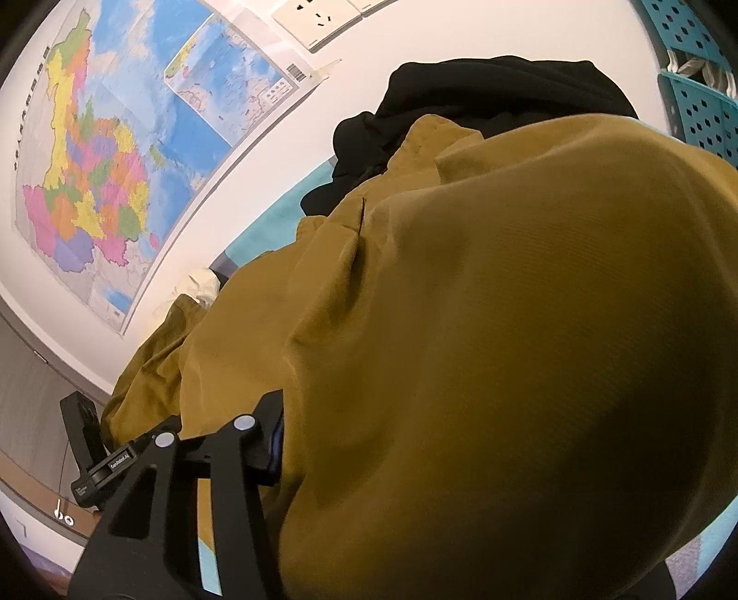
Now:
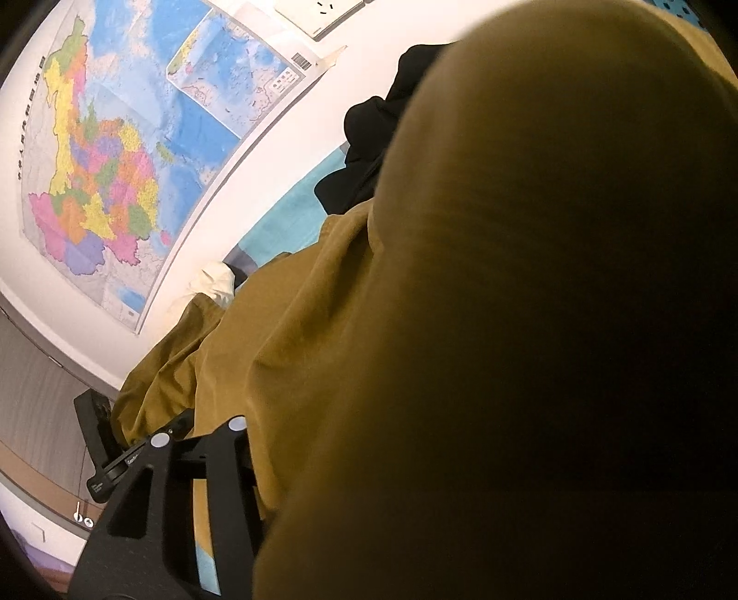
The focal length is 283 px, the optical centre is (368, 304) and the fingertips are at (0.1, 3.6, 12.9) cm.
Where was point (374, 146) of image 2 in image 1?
[360, 162]
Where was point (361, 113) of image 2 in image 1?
[350, 128]
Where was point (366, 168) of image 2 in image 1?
[352, 183]
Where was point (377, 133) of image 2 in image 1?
[364, 149]
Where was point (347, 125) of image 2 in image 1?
[336, 139]
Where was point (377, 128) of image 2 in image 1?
[364, 144]
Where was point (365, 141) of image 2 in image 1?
[352, 157]
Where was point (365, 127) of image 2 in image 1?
[353, 143]
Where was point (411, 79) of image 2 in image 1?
[399, 98]
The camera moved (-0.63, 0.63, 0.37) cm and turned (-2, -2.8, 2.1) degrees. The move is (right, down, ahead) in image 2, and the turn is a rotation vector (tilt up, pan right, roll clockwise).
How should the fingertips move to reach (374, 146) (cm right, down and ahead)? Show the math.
Match in image 1: (360, 162)
Lens distortion: too large to triangulate
Depth by eye ≈ 24.3 cm
Right of the camera ≈ 0.6 cm
Down from the camera ≈ -15.3 cm
Offset = (right, down, depth) - fingertips = (0.6, -15.3, 24.3) - (0.1, 3.6, 12.9) = (0.5, -18.9, 11.4) cm
Between the fingers? no
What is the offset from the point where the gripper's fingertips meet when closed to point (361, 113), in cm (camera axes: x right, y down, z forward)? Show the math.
Match in image 1: (350, 128)
Lens distortion: too large to triangulate
Depth by eye ≈ 24.4 cm
Right of the camera ≈ -0.7 cm
Down from the camera ≈ -19.7 cm
Offset = (right, down, depth) - fingertips = (-0.7, -19.7, 24.4) - (0.1, 3.6, 12.9) = (-0.8, -23.3, 11.5) cm
Between the fingers? no
